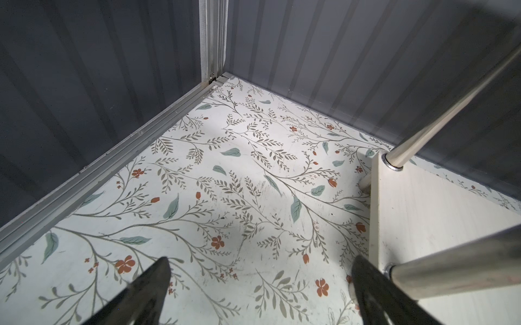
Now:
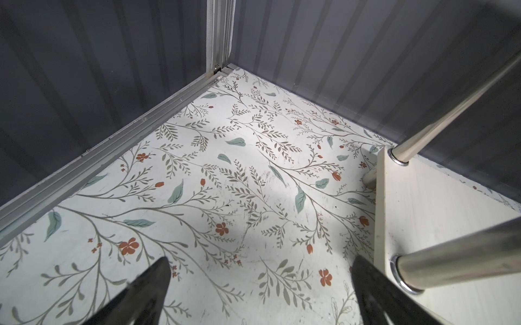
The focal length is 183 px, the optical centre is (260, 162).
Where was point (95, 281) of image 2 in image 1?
[91, 301]
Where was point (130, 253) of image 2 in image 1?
[126, 271]
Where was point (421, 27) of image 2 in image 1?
[411, 31]
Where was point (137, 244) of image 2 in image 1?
[133, 262]
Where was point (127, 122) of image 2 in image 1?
[123, 136]
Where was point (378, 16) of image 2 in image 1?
[368, 22]
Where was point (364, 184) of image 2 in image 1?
[360, 189]
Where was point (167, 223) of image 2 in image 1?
[163, 238]
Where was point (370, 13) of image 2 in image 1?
[360, 19]
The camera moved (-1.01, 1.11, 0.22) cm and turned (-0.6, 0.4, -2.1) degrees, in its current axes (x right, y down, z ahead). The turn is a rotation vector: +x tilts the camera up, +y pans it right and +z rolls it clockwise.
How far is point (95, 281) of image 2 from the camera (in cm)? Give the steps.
Same point in image 1: (91, 301)
Lens distortion: small, but non-square pixels can throw off triangulation
Depth ~ 15.9 cm
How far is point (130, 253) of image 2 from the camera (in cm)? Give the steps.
Same point in image 1: (126, 271)
Lens distortion: small, but non-square pixels can throw off triangulation
Depth ~ 17.6 cm
